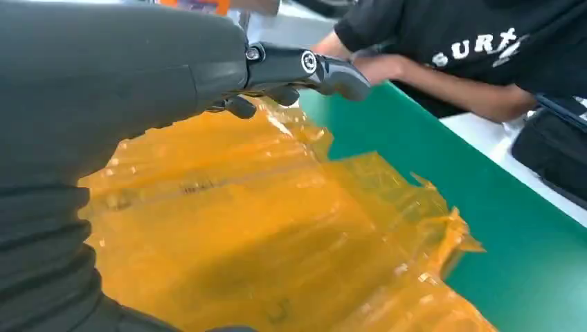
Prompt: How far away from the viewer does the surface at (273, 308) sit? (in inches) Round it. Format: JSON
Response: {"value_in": 8}

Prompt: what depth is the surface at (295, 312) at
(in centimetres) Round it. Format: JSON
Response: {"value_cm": 21}

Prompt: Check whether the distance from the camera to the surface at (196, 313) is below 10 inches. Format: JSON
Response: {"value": true}

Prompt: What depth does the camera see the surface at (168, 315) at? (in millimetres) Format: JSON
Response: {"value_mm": 182}

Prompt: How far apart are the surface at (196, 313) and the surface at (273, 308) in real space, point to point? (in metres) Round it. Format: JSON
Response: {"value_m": 0.05}

